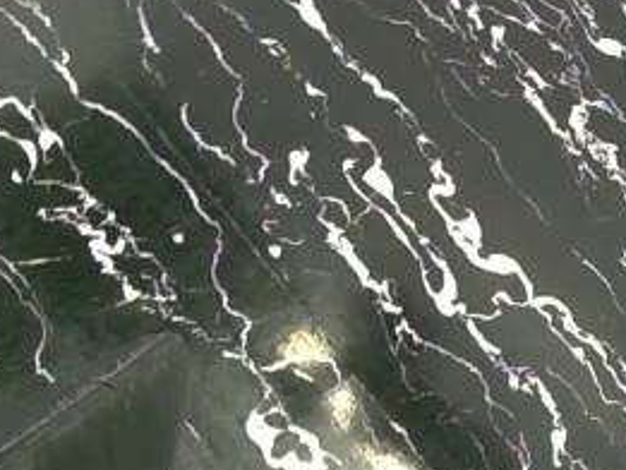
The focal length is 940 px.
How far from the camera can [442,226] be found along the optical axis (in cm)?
53.0

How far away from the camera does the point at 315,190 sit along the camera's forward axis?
1.650ft

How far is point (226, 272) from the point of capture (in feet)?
1.523

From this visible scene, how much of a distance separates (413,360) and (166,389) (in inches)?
13.87

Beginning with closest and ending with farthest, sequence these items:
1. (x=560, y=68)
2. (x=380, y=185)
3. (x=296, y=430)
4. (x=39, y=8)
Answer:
1. (x=296, y=430)
2. (x=39, y=8)
3. (x=380, y=185)
4. (x=560, y=68)

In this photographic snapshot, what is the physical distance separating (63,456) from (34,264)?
0.332m

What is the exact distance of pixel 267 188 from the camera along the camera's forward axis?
1.614 feet

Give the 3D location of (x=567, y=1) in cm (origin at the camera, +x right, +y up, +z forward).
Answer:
(18.2, 16.9, 65.5)

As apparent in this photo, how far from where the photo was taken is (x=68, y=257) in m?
0.436

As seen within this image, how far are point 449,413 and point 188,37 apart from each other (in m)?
0.240

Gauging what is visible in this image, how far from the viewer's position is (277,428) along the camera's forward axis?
444 millimetres

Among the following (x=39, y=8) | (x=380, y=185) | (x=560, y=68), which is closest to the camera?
(x=39, y=8)

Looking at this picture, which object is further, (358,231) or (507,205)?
(507,205)

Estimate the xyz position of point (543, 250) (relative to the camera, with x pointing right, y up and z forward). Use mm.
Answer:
(139, -9, 554)

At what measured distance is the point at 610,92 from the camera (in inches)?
25.05

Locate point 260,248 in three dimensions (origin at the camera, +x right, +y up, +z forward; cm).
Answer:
(-2.5, -0.7, 47.7)

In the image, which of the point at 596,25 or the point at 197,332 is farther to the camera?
the point at 596,25

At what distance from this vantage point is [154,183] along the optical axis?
0.467 meters

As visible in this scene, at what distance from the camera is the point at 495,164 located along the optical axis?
0.565m

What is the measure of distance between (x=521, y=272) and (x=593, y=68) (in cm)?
18.5

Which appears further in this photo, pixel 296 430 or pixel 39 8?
pixel 39 8

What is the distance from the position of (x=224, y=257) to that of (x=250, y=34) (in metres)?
0.135

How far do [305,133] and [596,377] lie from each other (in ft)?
0.722
